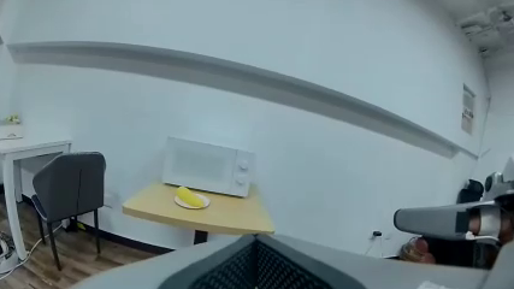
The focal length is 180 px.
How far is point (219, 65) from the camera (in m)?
1.133
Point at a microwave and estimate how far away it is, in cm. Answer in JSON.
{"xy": [202, 166], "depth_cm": 89.7}
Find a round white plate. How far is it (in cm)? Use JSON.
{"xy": [205, 199], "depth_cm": 81.0}
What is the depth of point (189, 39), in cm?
96.9
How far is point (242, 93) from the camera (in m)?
1.185
